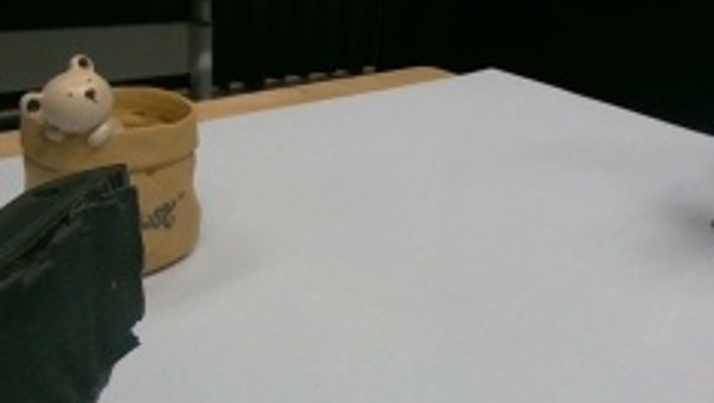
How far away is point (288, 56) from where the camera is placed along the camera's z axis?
8.704ft

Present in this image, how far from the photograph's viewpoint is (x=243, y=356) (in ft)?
0.93

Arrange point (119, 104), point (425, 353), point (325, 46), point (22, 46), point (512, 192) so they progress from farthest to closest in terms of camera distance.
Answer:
point (325, 46) → point (22, 46) → point (512, 192) → point (119, 104) → point (425, 353)

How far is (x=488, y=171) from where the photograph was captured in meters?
0.49

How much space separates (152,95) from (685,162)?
0.44 m

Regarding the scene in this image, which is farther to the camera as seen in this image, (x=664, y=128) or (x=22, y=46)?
(x=22, y=46)

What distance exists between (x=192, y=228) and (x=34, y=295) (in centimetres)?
27.5

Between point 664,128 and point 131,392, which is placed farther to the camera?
point 664,128

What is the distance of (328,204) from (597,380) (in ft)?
0.65

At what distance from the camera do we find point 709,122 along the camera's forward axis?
115.5cm

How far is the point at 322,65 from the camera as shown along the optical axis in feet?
9.15

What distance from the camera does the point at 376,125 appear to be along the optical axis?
22.34 inches

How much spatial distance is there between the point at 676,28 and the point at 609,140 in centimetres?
73.1

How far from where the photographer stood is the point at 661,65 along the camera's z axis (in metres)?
1.21

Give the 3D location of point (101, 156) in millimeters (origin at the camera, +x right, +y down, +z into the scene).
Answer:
(-109, -20, 289)

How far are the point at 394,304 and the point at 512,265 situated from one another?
8.6cm

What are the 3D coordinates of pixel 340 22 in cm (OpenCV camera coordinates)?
(-6.6, -75.4, 274.7)

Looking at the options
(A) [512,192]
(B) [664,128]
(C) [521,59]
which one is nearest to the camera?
(A) [512,192]

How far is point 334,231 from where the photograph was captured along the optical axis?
390mm

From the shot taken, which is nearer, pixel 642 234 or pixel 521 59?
pixel 642 234

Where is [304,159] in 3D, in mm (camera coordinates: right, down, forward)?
(-38, -31, 483)

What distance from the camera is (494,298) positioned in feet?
1.12

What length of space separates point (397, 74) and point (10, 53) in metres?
1.22
